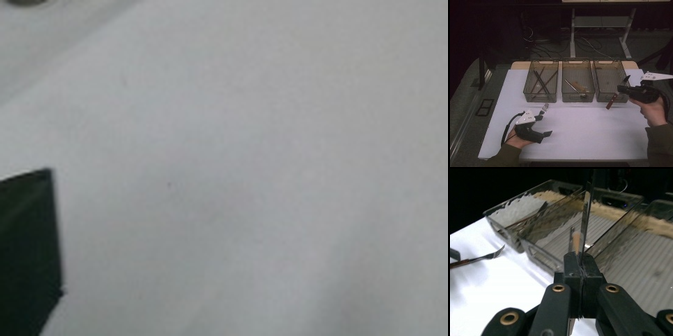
Let me know the depth of the surface at (320, 56). Measure in m. Just the number.

0.22

Going by depth from the camera, is the surface at (78, 154) the nearer one relative to the surface at (20, 246)? Yes or no?

no

Quick sanity check: the surface at (78, 196) more than 0.41 m out from the camera? Yes or no?

no

